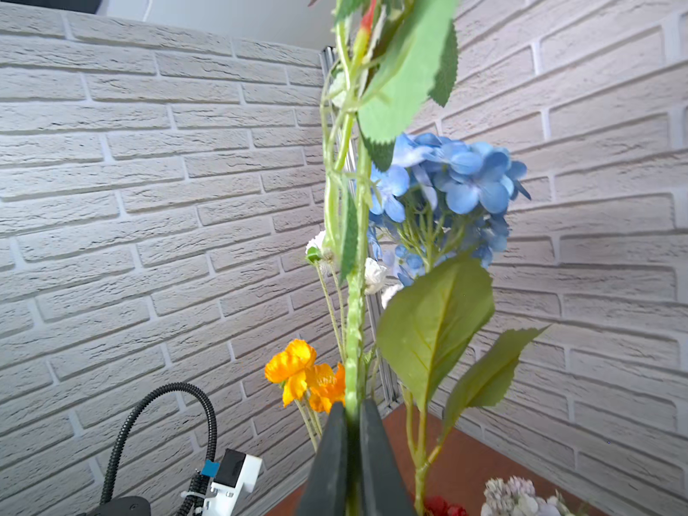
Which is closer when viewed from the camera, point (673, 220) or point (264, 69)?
point (673, 220)

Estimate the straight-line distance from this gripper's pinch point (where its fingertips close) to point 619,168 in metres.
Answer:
0.513

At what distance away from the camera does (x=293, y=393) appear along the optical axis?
24.8 centimetres

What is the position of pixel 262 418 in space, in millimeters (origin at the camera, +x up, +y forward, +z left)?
(-356, 706, 195)

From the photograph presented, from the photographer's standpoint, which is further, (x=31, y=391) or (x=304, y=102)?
(x=304, y=102)

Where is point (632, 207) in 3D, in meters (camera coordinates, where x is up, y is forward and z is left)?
(0.067, 0.390, -0.408)

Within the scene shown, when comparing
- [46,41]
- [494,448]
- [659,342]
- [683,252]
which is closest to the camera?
[683,252]

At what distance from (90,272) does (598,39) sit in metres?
0.859

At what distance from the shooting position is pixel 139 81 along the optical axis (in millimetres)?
562

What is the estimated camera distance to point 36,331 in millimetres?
493

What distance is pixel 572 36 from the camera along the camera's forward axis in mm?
392

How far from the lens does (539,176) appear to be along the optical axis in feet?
1.552

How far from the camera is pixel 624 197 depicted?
1.295 ft

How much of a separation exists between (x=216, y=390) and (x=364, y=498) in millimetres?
685

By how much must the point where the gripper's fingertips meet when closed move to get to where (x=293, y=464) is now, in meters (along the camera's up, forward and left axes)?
(-0.441, 0.654, 0.133)

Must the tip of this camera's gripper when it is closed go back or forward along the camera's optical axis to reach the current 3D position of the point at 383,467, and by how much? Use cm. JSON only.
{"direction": "back", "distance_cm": 2.9}

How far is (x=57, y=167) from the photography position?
501 millimetres

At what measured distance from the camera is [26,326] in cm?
48.8

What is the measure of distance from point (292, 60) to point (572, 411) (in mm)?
949

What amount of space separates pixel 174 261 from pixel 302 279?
287 mm

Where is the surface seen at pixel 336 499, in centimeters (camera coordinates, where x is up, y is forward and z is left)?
(-4.7, 6.1, 0.1)

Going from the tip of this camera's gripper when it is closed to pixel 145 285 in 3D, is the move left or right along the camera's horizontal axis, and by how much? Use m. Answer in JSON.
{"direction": "left", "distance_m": 0.385}

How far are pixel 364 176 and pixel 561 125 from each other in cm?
50.4

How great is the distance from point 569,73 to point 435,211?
38.2cm

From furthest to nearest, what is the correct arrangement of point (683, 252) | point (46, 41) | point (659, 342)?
point (46, 41)
point (659, 342)
point (683, 252)

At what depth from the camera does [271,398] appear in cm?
71.7

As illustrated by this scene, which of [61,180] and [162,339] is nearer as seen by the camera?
[61,180]
